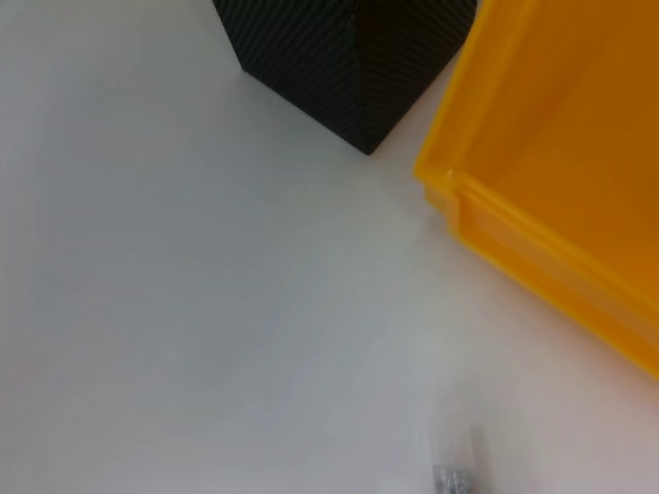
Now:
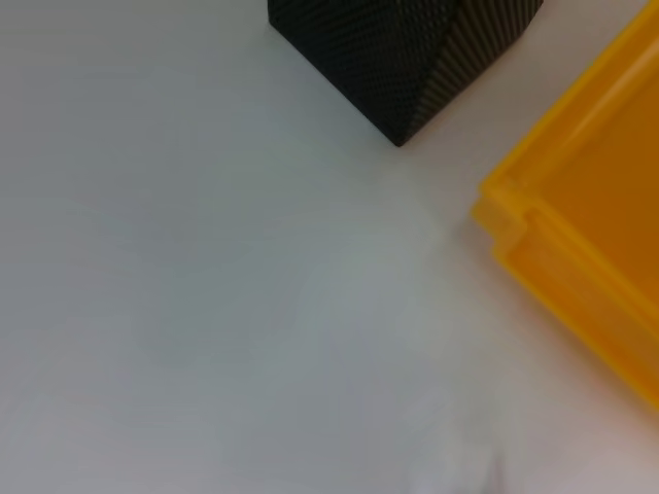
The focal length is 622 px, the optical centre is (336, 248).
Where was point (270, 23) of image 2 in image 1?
[243, 69]
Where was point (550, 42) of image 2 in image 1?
hidden
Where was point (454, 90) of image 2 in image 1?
[407, 96]
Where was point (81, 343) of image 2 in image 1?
[111, 367]
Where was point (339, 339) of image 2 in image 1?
[333, 334]
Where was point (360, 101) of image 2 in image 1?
[326, 121]
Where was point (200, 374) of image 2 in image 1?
[214, 381]
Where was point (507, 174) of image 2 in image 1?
[431, 157]
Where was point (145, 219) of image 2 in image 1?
[154, 254]
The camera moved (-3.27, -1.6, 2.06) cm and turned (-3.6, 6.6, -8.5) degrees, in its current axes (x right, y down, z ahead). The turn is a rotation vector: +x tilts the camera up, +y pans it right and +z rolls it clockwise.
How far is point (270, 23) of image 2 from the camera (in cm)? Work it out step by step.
Same point in image 1: (243, 69)
Lens distortion: small
Corrected for the turn = (243, 69) rotated by (3.6, -6.6, 8.5) degrees = (198, 4)
Parallax in x = 198 − 270 = -72 px
Pixels from centre = 198 − 336 = -138 px
Depth = (focal length × move right − pixels from centre × move ahead) / parallax = (622 × (-3.27) − (-138) × 2.06) / (-72) = (-2033.94 − (-284.28)) / (-72) = -1749.66 / (-72) = 24.3 cm
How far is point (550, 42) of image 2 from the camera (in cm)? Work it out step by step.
Same point in image 1: hidden, so can't triangulate
Estimated depth ≈ 24.5 cm
